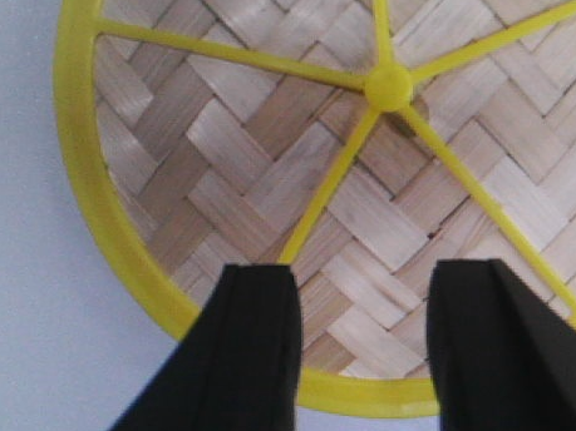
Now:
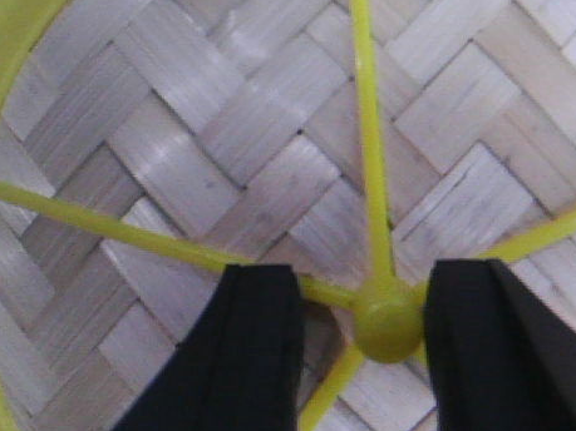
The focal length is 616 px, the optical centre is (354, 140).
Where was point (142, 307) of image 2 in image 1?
[217, 100]
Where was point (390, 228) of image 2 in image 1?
[391, 35]
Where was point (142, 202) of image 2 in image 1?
[216, 25]
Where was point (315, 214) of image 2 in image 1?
[337, 27]
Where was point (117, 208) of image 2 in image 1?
[198, 31]
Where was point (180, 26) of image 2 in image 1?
out of view
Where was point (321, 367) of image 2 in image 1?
[344, 136]
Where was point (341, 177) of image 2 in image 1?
[355, 0]
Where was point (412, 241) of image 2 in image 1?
[406, 44]
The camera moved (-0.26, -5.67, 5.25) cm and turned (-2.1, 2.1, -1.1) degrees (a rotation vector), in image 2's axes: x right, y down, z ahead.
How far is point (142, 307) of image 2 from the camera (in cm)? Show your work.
Match in image 1: (217, 100)
Lens distortion: small
Corrected for the turn = (217, 100) rotated by (2.1, -2.1, 1.1) degrees = (194, 74)
Parallax in y = 74 - 307 = -233 px
Pixels from centre = 74 - 140 = -66 px
Depth = (focal length · move down - pixels from centre · move ahead) / parallax = (616 · (-5.67) - (-66) · 5.25) / (-233) = (-3492.72 - (-346.5)) / (-233) = -3146.22 / (-233) = 13.5 cm
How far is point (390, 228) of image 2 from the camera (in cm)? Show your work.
Match in image 1: (391, 35)
Lens distortion: small
Corrected for the turn = (391, 35) rotated by (2.1, -2.1, 1.1) degrees = (371, 12)
Parallax in y = 12 - 228 = -216 px
Pixels from centre = 12 - 140 = -128 px
Depth = (focal length · move down - pixels from centre · move ahead) / parallax = (616 · (-5.67) - (-128) · 5.25) / (-216) = (-3492.72 - (-672)) / (-216) = -2820.72 / (-216) = 13.1 cm
